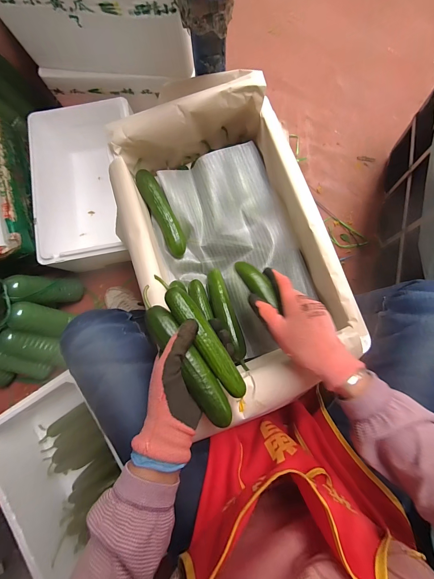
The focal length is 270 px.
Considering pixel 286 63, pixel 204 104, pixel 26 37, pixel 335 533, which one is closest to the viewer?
pixel 335 533

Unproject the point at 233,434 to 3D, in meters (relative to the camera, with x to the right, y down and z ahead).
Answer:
(0.030, 0.237, 0.480)

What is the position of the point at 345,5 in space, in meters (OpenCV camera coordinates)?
(0.543, -1.200, 0.987)

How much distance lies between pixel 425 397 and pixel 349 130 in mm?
890

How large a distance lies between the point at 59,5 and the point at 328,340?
0.893 m

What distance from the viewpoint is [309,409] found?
1.762 feet

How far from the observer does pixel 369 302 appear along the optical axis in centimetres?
50.0

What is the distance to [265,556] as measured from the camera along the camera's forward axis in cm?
26.2

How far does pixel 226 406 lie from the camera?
1.111 feet

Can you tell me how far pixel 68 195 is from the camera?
0.857 meters

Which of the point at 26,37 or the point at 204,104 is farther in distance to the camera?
the point at 26,37

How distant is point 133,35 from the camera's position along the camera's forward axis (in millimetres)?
602

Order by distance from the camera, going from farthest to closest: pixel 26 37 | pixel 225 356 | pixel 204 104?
pixel 26 37, pixel 204 104, pixel 225 356

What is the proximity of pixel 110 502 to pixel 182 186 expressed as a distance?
17.72 inches

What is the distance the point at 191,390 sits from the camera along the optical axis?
1.100 ft

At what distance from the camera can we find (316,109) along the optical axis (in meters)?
0.908

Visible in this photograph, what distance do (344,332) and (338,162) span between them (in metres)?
0.756

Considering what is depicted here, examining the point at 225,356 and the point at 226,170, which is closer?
the point at 225,356

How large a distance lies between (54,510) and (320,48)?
5.668 ft

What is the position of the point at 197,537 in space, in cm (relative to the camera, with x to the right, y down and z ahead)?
(-2.4, 32.9, 40.2)

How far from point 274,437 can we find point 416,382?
0.236 meters

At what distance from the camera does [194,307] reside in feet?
1.147

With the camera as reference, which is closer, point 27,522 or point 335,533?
point 335,533
